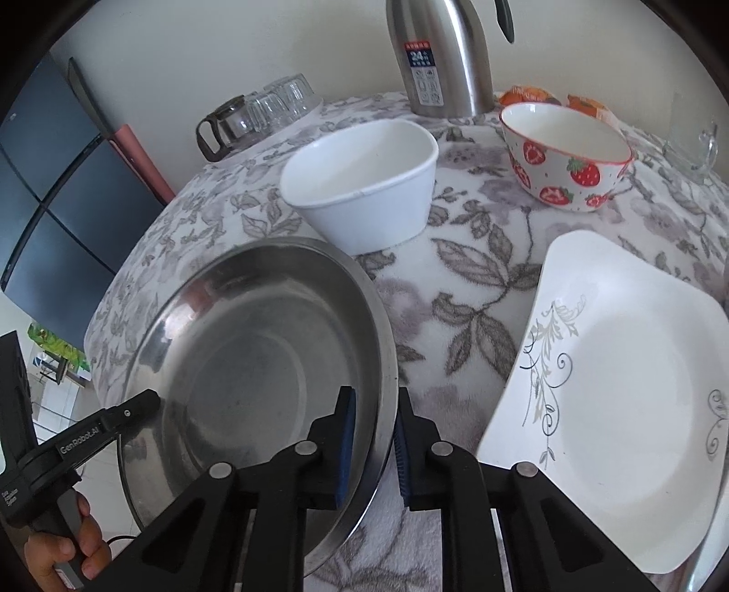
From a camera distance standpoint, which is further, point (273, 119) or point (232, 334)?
point (273, 119)

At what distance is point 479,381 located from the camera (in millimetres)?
135

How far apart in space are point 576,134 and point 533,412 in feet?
0.81

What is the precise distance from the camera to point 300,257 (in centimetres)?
17.9

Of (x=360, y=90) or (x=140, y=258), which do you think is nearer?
(x=140, y=258)

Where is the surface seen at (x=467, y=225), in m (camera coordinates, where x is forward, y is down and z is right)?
(0.187, -0.070, 0.071)

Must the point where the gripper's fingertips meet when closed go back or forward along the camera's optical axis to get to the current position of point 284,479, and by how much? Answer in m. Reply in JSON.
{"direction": "back", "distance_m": 0.066}

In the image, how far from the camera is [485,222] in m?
0.18

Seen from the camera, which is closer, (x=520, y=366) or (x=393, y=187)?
(x=520, y=366)

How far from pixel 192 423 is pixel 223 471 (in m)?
0.14

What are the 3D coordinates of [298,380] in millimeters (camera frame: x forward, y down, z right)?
(160, 35, -42)

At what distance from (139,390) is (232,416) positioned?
10.5 centimetres

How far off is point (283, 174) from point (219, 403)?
0.558 ft

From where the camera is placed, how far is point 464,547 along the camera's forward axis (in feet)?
0.14

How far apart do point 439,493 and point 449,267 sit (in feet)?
0.46

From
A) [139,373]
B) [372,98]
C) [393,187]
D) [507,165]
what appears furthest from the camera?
[372,98]

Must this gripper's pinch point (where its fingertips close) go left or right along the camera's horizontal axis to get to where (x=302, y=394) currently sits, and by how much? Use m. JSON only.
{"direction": "left", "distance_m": 0.040}

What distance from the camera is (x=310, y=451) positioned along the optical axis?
75mm

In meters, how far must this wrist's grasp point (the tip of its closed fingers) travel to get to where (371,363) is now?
0.02

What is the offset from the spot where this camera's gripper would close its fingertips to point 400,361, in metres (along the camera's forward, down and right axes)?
(0.024, -0.014, 0.016)

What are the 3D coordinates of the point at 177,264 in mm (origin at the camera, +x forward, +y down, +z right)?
(292, -72, -246)

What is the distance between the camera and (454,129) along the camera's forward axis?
0.813 feet

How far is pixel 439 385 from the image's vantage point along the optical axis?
140mm

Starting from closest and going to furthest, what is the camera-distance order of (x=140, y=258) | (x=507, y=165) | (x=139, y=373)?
1. (x=139, y=373)
2. (x=507, y=165)
3. (x=140, y=258)

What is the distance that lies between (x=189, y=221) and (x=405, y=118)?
356 millimetres

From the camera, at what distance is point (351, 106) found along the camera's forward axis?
0.40 m

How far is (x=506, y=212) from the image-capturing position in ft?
0.60
